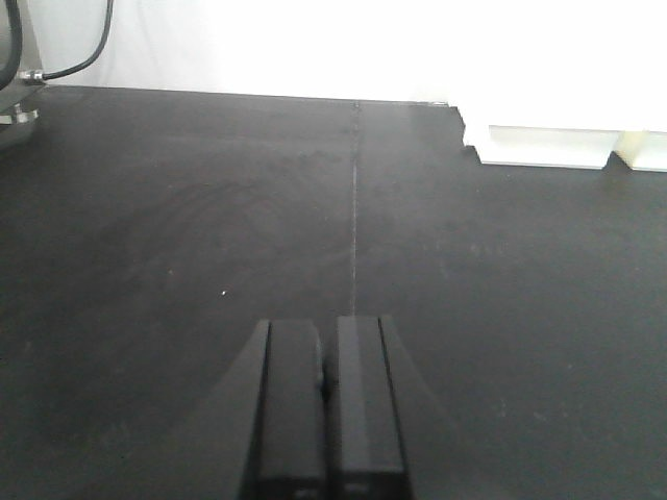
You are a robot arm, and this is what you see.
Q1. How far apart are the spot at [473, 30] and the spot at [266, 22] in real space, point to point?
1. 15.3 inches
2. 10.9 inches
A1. 2.

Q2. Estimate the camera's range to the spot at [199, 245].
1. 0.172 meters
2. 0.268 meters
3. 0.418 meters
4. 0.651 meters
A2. 3.

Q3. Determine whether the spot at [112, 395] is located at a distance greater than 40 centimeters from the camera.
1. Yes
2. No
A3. 2.

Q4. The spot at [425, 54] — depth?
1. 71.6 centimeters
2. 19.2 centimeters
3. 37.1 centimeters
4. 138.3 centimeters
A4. 1.

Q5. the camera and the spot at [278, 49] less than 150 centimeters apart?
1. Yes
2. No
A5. 1.

